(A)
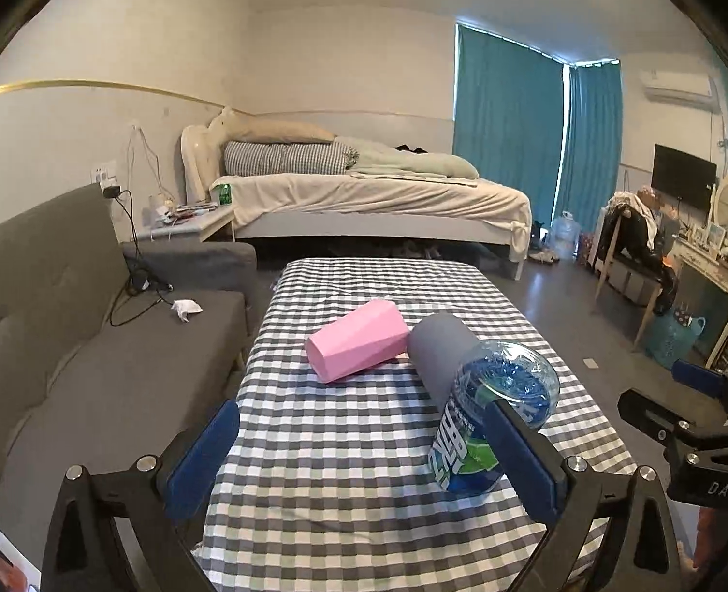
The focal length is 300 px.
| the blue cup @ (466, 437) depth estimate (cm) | 16 |
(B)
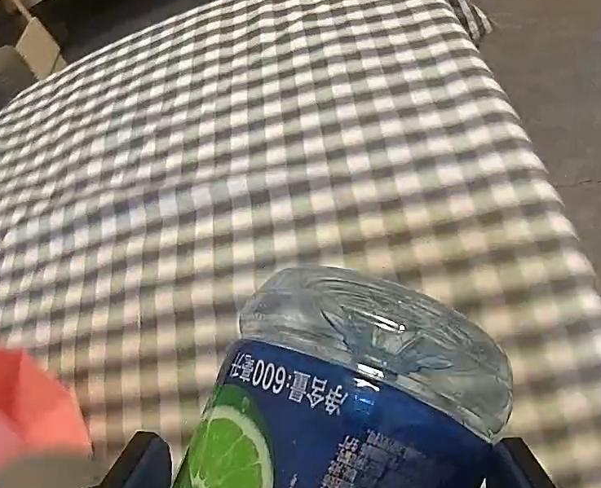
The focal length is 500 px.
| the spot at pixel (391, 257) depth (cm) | 21 |
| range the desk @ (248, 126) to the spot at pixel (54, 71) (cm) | 137 |
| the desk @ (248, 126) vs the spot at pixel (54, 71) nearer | desk @ (248, 126) |
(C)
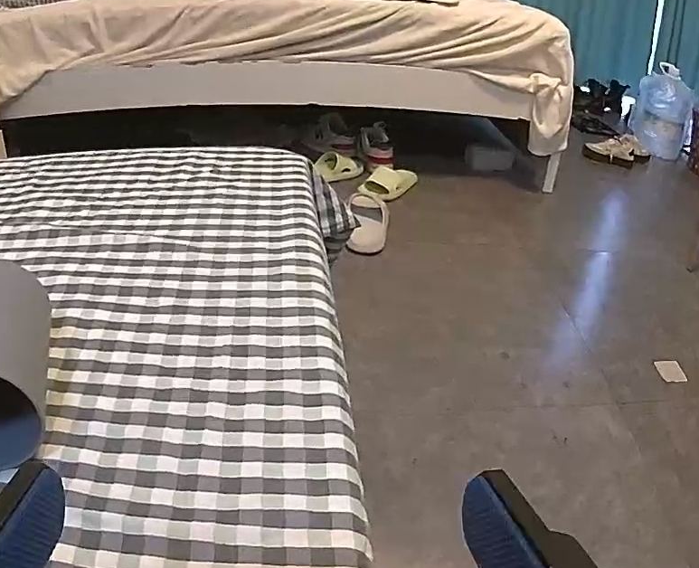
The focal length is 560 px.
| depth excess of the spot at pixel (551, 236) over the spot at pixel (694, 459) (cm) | 69 |
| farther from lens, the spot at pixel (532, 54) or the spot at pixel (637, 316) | spot at pixel (532, 54) |
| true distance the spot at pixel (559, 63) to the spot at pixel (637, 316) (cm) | 83 |
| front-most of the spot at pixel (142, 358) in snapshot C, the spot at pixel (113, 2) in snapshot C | spot at pixel (142, 358) in snapshot C |
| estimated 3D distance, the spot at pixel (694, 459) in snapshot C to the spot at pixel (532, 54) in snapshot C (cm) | 124 |
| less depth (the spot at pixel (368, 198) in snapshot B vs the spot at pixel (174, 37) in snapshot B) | spot at pixel (368, 198) in snapshot B |
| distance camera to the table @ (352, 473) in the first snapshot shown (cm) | 20 |
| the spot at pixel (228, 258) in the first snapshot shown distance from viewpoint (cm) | 90 |
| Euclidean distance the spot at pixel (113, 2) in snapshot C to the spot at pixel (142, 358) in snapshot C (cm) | 157 |
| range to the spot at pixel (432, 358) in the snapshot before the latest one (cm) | 10 |
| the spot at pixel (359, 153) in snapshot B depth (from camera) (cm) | 25 |
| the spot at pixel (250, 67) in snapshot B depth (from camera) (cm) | 31 |
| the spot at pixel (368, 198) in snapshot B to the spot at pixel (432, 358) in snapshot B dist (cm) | 14 |
